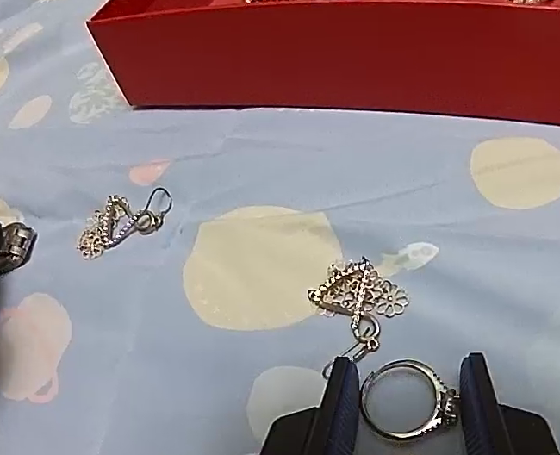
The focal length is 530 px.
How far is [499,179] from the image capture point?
0.16 metres

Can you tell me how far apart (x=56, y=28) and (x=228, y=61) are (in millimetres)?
219

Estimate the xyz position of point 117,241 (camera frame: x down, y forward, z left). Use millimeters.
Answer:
(5, 193, 61)

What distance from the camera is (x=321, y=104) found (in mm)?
203

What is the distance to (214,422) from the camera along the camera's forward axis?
14.0 centimetres

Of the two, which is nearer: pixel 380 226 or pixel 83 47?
pixel 380 226

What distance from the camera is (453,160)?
17.2cm

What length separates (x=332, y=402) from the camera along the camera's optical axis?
0.330 ft

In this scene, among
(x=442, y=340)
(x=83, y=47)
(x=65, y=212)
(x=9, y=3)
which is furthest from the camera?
(x=9, y=3)

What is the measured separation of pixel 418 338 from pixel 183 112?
14.7 centimetres

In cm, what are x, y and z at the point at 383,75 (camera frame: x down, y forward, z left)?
(-5.4, 18.1, -3.5)

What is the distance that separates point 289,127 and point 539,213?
10.0 centimetres

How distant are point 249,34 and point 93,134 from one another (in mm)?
100

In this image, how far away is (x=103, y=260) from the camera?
190 mm

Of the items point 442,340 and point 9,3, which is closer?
point 442,340

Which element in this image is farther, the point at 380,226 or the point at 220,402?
the point at 380,226

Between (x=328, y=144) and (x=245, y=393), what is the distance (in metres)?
0.10

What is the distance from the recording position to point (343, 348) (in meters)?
0.14

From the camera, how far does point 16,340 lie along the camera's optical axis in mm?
179

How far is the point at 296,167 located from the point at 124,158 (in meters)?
0.08

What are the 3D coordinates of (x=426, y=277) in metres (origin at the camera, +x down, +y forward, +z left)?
(0.015, 0.148, -0.042)

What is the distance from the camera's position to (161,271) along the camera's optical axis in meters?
0.18

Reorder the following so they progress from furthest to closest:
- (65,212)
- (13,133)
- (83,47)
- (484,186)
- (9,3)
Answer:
(9,3), (83,47), (13,133), (65,212), (484,186)
